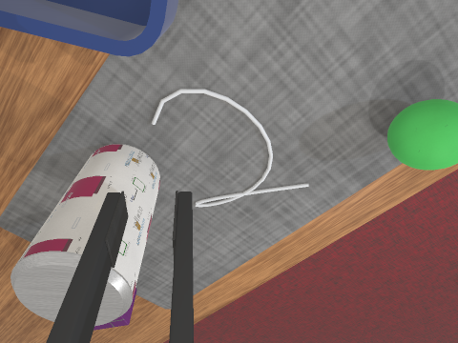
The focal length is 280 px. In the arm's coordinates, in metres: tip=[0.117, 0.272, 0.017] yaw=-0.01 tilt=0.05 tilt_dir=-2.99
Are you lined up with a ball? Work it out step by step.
Ball: pixel (433, 134)
Going straight down, the gripper lands at: (170, 129)
Gap right in the image ≈ 0.175 m
Gap up in the image ≈ 0.020 m
Image right, in the arm's axes = (cos(yaw), sin(yaw)) = (cos(-0.01), sin(-0.01)) = (1.000, -0.010)
Image up, in the arm's axes = (-sin(yaw), cos(yaw)) = (0.010, 1.000)
Move = gap right * image right + gap up * image up = 0.175 * (1.000, -0.010) + 0.020 * (0.010, 1.000) = (0.175, 0.018) m
Target = tip + move = (0.117, 0.272) + (0.175, 0.018) = (0.292, 0.290) m
Length of the move = sqrt(0.175^2 + 0.018^2) = 0.176 m
Lined up (within 0.02 m)? 0.176 >= 0.02, so no
